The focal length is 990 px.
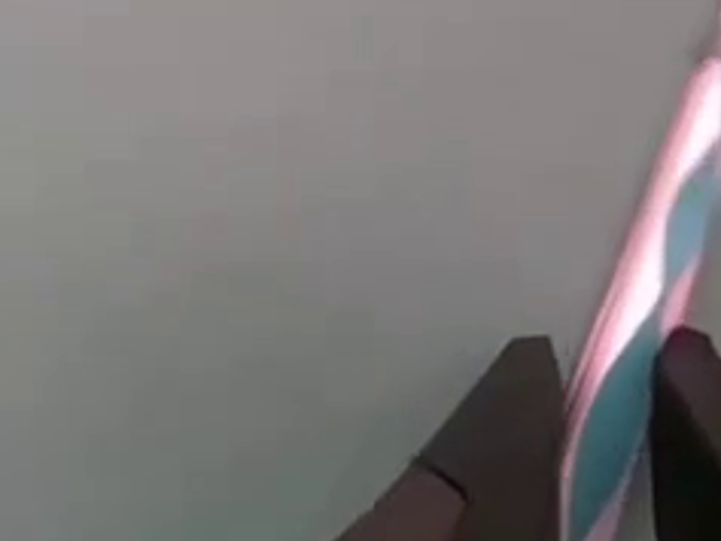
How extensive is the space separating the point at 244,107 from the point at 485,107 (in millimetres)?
26

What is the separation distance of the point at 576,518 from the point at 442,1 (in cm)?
5.8

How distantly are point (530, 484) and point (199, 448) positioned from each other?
0.156 ft

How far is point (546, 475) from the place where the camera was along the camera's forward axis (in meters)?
0.071

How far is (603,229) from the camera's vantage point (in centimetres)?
10.9

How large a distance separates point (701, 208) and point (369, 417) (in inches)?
1.72

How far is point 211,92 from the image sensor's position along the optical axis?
0.108 m

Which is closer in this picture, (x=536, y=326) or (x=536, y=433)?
(x=536, y=433)

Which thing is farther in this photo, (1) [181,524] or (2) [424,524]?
(1) [181,524]

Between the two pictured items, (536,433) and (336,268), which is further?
(336,268)

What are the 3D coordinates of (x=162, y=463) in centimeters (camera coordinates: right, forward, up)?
(-2.0, 10.8, -2.0)

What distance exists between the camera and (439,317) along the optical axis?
108 mm

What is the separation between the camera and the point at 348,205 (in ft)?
0.355

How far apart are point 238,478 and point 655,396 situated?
0.044 m

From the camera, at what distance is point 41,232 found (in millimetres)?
108

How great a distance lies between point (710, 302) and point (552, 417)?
3.7cm

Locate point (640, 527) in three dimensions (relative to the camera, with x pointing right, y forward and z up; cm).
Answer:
(3.0, 10.6, -2.8)

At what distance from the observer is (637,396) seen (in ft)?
0.344

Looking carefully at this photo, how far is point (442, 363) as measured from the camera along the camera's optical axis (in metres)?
0.108

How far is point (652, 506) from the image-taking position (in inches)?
4.12

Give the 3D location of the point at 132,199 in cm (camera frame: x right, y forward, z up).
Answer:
(-2.3, 10.8, 0.8)
